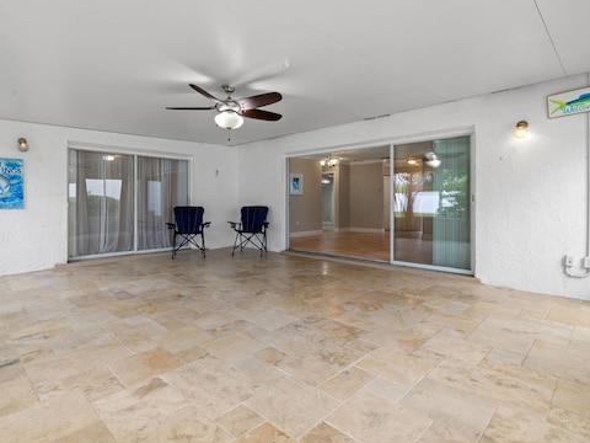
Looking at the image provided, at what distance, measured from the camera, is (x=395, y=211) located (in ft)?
17.7

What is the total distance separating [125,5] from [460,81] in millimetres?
3353

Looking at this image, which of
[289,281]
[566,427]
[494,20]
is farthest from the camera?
[289,281]

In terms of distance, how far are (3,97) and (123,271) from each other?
273cm

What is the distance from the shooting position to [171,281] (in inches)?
173

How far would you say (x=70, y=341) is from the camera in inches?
98.5

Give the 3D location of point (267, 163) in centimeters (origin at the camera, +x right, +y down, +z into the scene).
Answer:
(-61, -126, 695)

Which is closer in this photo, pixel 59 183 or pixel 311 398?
pixel 311 398

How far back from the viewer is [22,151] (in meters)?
4.74

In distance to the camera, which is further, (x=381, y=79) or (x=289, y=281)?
(x=289, y=281)

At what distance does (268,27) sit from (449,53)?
5.45 feet

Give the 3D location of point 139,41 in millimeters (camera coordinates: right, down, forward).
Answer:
(-1251, -1445, 2501)

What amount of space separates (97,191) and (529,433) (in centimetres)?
636

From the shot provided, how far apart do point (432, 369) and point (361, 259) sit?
371 cm

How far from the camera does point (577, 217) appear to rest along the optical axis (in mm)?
3682

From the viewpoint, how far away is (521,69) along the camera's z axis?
11.0ft

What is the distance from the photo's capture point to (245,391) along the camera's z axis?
6.25ft

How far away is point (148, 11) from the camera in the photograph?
2.12m

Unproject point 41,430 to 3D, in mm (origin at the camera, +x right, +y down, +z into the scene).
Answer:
(-1215, 991, 1538)

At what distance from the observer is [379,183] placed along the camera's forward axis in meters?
10.5

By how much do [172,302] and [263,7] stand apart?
289cm

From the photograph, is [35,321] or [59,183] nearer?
[35,321]

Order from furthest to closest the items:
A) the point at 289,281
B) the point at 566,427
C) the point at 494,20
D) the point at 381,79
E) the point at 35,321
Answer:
the point at 289,281, the point at 381,79, the point at 35,321, the point at 494,20, the point at 566,427
